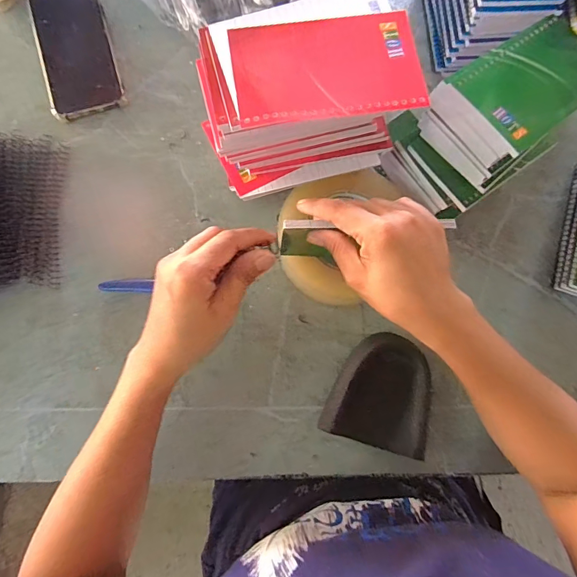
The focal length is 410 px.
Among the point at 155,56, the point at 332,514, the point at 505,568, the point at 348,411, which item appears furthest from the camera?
the point at 155,56

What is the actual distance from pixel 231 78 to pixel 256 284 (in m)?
0.206

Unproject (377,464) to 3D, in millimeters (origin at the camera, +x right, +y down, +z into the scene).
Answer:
(89, 174, 405)

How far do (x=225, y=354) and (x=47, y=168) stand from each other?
0.279 meters

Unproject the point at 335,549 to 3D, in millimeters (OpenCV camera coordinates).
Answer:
(32, 179, 281)

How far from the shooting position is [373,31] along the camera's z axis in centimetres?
28.9

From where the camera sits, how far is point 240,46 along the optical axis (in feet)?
0.935

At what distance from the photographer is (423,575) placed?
25.4 cm

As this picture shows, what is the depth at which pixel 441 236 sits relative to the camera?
28.7cm

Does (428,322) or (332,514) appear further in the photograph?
(332,514)

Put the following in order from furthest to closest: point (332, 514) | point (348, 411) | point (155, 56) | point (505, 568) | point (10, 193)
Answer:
point (155, 56) > point (10, 193) > point (348, 411) > point (332, 514) > point (505, 568)

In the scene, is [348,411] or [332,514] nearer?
[332,514]

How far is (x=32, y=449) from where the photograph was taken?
1.312ft

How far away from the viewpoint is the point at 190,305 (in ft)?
0.892

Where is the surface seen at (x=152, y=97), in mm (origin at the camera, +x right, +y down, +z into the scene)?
(-155, -219, 465)

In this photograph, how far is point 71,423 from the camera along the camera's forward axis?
0.403 meters

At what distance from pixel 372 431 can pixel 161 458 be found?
0.681 feet

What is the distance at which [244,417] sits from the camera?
40.9cm

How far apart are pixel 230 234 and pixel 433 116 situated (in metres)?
0.220

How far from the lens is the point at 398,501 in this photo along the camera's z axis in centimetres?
35.7

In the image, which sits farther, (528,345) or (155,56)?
(155,56)

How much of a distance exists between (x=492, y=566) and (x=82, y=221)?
1.512ft

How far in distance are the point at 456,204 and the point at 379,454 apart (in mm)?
254
